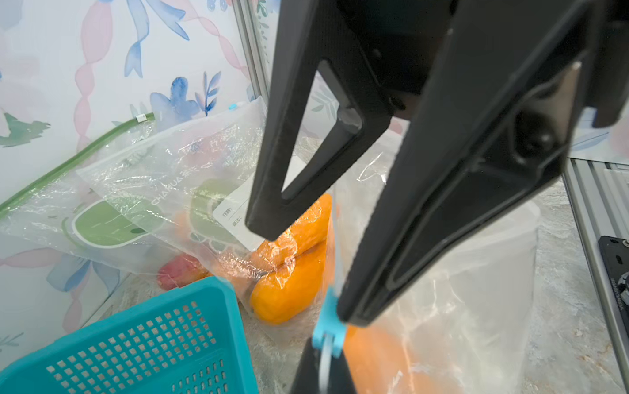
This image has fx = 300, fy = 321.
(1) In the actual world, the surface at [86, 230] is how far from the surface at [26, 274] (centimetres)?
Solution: roughly 11.9cm
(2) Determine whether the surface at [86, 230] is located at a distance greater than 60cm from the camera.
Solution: no
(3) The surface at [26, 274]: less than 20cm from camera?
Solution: no
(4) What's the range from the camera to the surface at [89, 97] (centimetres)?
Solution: roughly 44.4cm
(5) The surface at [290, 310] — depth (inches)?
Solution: roughly 15.8in
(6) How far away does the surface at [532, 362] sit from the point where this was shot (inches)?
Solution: roughly 14.9in
